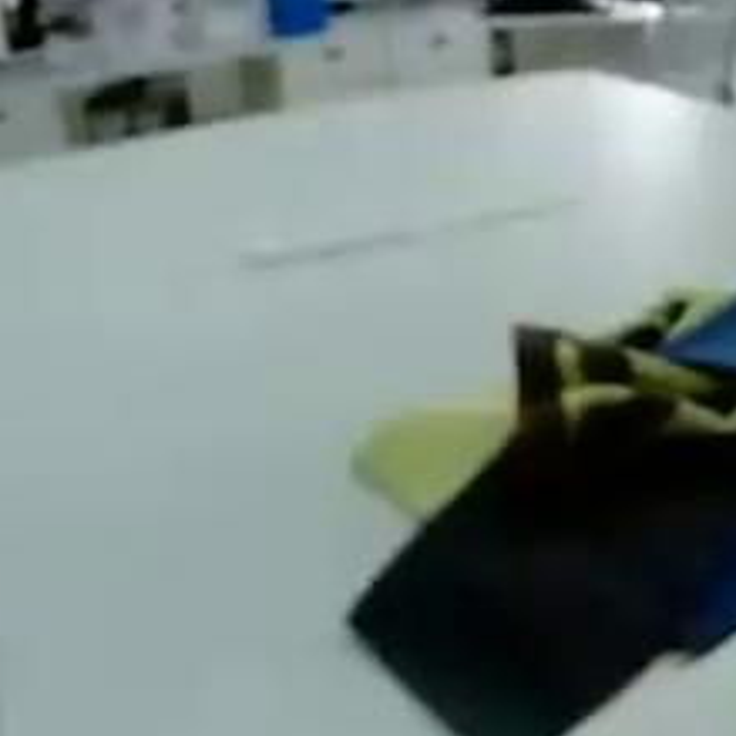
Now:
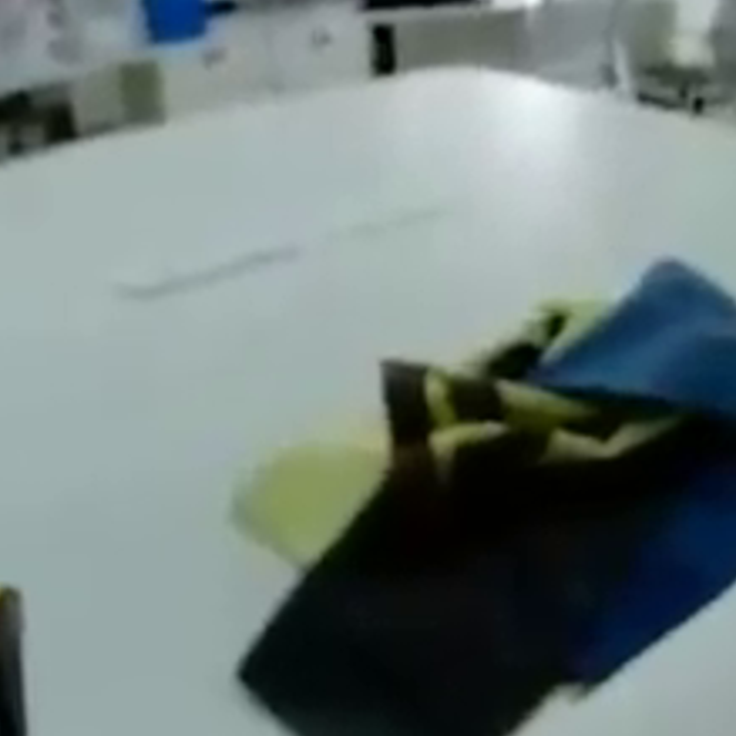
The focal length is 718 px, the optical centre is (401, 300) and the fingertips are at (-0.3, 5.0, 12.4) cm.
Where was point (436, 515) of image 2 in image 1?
[560, 475]
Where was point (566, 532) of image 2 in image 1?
[681, 502]
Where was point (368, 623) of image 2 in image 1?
[482, 579]
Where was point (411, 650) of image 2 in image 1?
[525, 606]
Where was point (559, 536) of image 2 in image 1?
[675, 505]
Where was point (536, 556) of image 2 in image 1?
[650, 523]
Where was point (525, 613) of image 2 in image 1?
[637, 578]
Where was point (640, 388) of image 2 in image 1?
out of view
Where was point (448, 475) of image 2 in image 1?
[576, 433]
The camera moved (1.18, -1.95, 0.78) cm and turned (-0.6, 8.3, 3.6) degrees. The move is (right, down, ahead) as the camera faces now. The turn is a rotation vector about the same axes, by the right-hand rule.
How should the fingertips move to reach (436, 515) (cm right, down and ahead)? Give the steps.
In image 1: (560, 475)
Lens distortion: small
Corrected for the turn = (560, 475) rotated by (0.6, -8.3, -3.6) degrees = (463, 456)
Shift in y = 456 − 515 = -59 px
Pixels from centre = 456 − 300 = 156 px
Depth = (focal length × move down − pixels from centre × move ahead) / shift = (718 × (-1.95) − 156 × 0.78) / (-59) = (-1400.1 − 121.68) / (-59) = -1521.78 / (-59) = 25.8 cm
Right of the camera ≈ 1.3 cm
Down from the camera ≈ 8.0 cm
From the fingertips = (right, down, depth) − fingertips = (1.3, 8.0, 25.8) − (-0.3, 5.0, 12.4) = (1.6, 3.0, 13.4) cm
Would closing now pinch that exact spot? no
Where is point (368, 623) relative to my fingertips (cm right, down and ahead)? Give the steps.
In image 1: (482, 579)
Lens distortion: too large to triangulate
Depth by eye ≈ 23.6 cm
Right of the camera ≈ -1.2 cm
Down from the camera ≈ 11.5 cm
From the fingertips = (right, down, depth) − fingertips = (-1.2, 11.5, 23.6) − (-0.3, 5.0, 12.4) = (-0.9, 6.5, 11.2) cm
Would closing now pinch that exact spot? no
